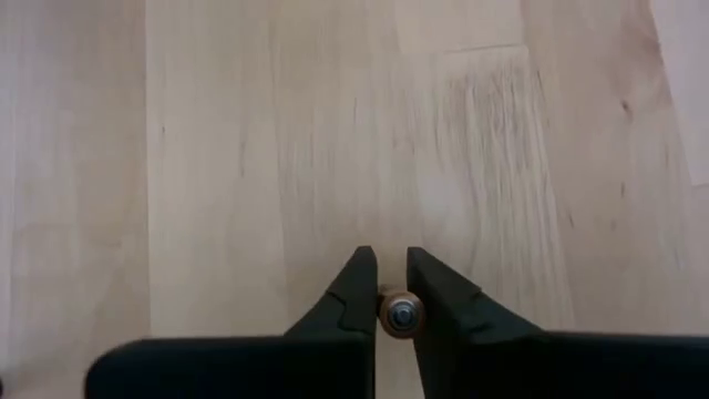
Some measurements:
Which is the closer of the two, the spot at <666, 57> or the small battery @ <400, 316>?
Out of the spot at <666, 57> and the small battery @ <400, 316>, closest to the camera is the small battery @ <400, 316>.
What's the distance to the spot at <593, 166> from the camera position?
The depth of the spot at <593, 166> is 12.2 cm.
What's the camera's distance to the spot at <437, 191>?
The spot at <437, 191> sits 12.2 cm from the camera.
